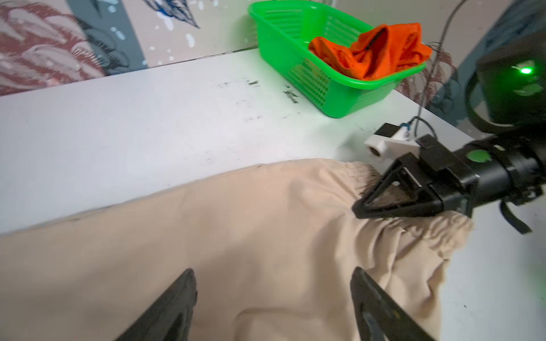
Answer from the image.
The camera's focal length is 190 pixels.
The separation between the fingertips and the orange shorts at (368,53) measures 37cm.
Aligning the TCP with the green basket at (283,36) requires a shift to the right.
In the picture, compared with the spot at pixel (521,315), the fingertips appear higher.
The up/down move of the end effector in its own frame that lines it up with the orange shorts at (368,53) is 10cm up.
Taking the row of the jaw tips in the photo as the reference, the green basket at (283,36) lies above it.
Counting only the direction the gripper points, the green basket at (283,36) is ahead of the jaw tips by 38cm.
